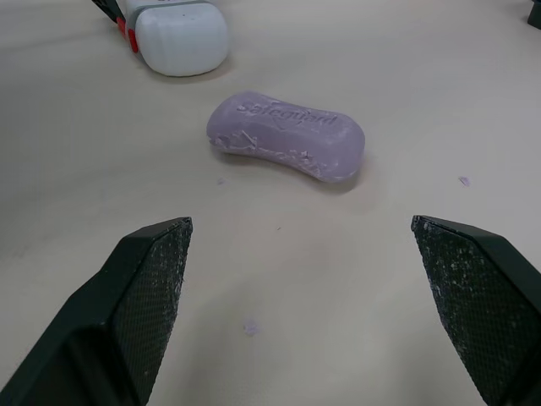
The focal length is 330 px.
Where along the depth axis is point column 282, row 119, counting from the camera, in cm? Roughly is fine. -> Around 17 centimetres.
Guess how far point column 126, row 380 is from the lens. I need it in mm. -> Around 61 millimetres.
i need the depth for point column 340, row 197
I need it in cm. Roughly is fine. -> Around 18 centimetres.
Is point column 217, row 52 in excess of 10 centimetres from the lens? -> Yep.
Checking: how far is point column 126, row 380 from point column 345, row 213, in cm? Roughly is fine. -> Around 13 centimetres.
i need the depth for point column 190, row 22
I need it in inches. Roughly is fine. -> Around 8 inches.
